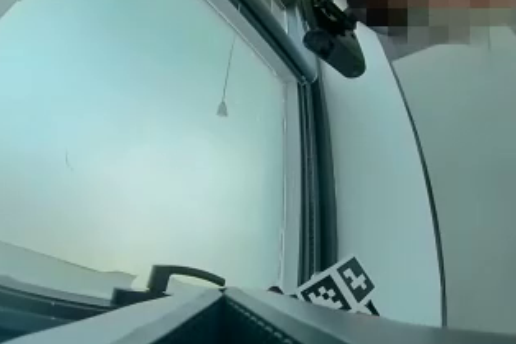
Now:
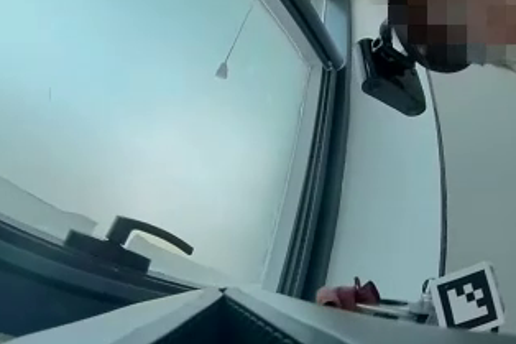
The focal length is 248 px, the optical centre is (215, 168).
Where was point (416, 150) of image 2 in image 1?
[396, 147]
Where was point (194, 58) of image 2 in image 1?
[187, 97]
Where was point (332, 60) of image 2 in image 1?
[305, 74]
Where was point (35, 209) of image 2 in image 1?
[72, 276]
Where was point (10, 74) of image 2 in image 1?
[20, 143]
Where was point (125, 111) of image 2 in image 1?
[137, 161]
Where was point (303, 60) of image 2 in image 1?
[278, 77]
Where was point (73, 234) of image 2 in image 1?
[117, 292]
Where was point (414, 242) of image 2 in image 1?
[410, 231]
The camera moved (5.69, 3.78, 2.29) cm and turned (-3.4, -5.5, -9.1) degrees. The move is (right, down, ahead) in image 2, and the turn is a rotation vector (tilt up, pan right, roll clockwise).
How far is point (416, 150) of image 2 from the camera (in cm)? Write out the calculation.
Same point in image 1: (396, 147)
Lens distortion: too large to triangulate
Estimated depth ≈ 51.6 cm
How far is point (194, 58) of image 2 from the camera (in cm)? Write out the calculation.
Same point in image 1: (187, 97)
Lens distortion: too large to triangulate
Estimated depth ≈ 45.6 cm
